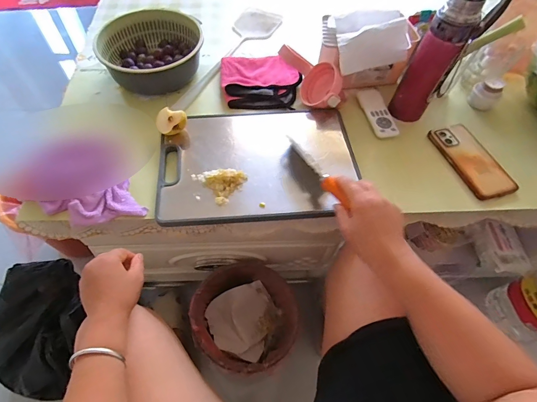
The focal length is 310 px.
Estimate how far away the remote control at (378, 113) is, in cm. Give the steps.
Opposite edges: (364, 89), (389, 138)
Physical size parallel to the image plane ≈ 11.0 cm
Size in the image = √((389 - 364)² + (138 - 89)²) = 55 px
Depth = focal length · physical size / size in the image = 310 · 11.0 / 55 = 62.0 cm
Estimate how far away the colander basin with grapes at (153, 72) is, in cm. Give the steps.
Opposite edges: (92, 45), (202, 45)
Physical size parallel to the image plane ≈ 24.0 cm
Size in the image = 202 - 92 = 110 px
Depth = focal length · physical size / size in the image = 310 · 24.0 / 110 = 67.6 cm
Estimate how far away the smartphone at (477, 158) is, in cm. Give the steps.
Opposite edges: (440, 128), (502, 196)
Physical size parallel to the image plane ≈ 16.6 cm
Size in the image = √((502 - 440)² + (196 - 128)²) = 92 px
Depth = focal length · physical size / size in the image = 310 · 16.6 / 92 = 55.9 cm
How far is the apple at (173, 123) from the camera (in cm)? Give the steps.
Opposite edges: (155, 121), (186, 121)
Physical size parallel to the image plane ≈ 5.9 cm
Size in the image = 186 - 155 = 31 px
Depth = focal length · physical size / size in the image = 310 · 5.9 / 31 = 59.0 cm
